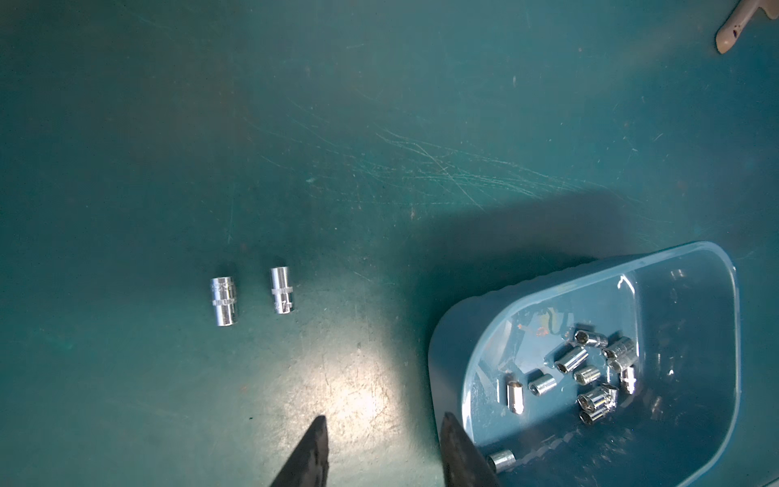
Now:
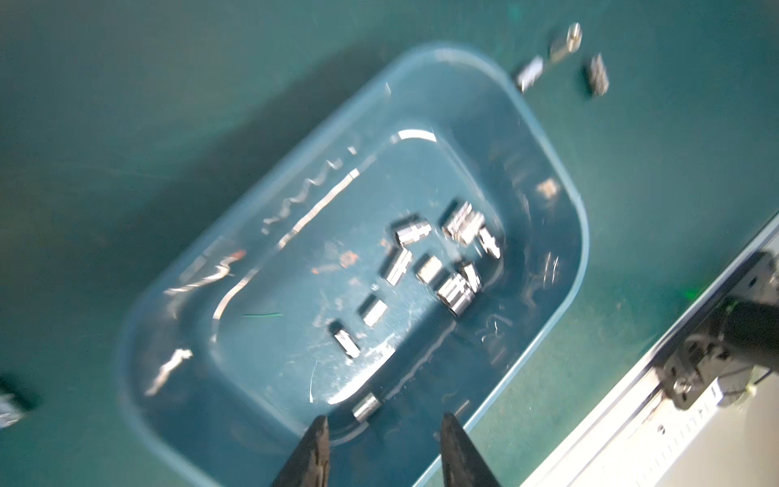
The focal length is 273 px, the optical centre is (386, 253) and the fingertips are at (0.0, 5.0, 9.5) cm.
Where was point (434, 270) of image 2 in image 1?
[588, 377]
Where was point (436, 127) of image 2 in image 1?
[636, 284]
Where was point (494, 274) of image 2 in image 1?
[621, 405]
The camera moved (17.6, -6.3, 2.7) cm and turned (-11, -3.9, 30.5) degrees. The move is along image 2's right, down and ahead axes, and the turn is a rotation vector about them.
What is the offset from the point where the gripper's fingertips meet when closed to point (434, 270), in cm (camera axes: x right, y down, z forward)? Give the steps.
Same point in image 1: (588, 377)
Lens distortion: small
Corrected for the turn = (588, 377) rotated by (11, 3.9, -30.5) degrees = (634, 201)
Shift in x = 634 - 434 = 200 px
Pixels from centre = 634 - 386 = 248 px
Depth = (focal length × move right - pixels from centre × move ahead) / shift = (273 × 17.6 - 248 × 2.7) / 200 = (4804.8 - 669.6) / 200 = 4135.2 / 200 = 20.7 cm
Right of the camera = (x - centre x) × depth / focal length = (434 - 386) × 20.7 / 273 = 3.6 cm
Down from the camera = (y - centre y) × depth / focal length = (270 - 253) × 20.7 / 273 = 1.3 cm
Offset = (right, down, depth) - fingertips = (3.6, 1.3, 20.7) - (0.0, 5.0, 9.5) = (3.6, -3.7, 11.2) cm
Would the fingertips close on that exact spot? no
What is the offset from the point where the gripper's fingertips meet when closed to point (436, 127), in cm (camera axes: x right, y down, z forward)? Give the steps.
Same point in image 1: (636, 284)
Lens distortion: small
Corrected for the turn = (636, 284) rotated by (11, 3.9, -30.5) degrees = (649, 82)
Shift in x = 649 - 436 = 213 px
Pixels from centre = 649 - 386 = 263 px
Depth = (focal length × move right - pixels from centre × move ahead) / shift = (273 × 17.6 - 263 × 2.7) / 213 = (4804.8 - 710.1) / 213 = 4094.7 / 213 = 19.2 cm
Right of the camera ≈ 3.5 cm
Down from the camera ≈ -8.3 cm
Offset = (right, down, depth) - fingertips = (3.5, -8.3, 19.2) - (0.0, 5.0, 9.5) = (3.5, -13.3, 9.7) cm
Would the fingertips close on that exact spot? no
